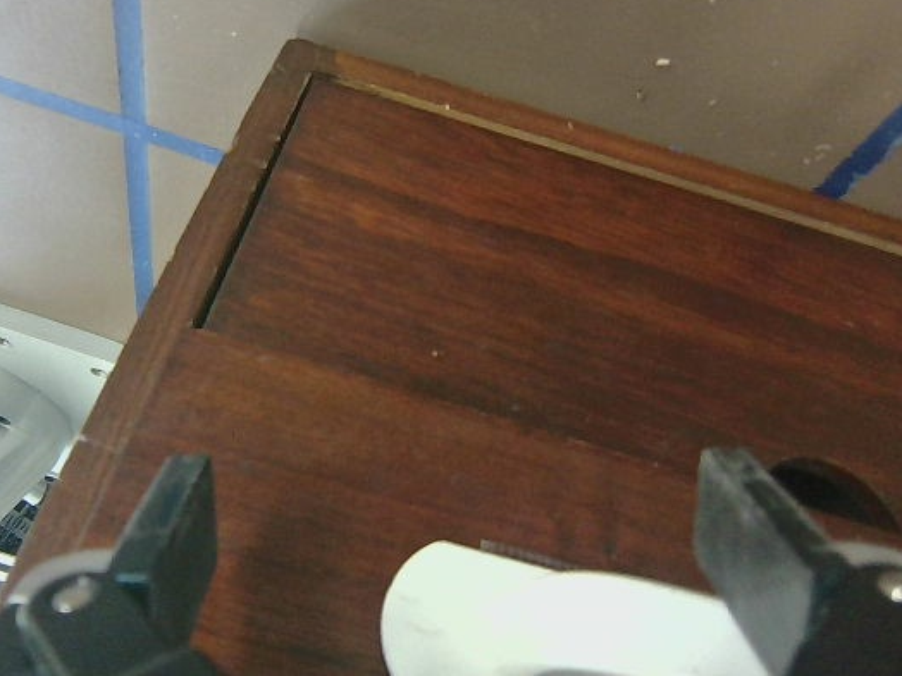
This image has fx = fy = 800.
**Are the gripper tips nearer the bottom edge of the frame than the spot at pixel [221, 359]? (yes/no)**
yes

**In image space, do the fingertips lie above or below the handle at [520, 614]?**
above

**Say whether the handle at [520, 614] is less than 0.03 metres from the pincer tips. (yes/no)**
no

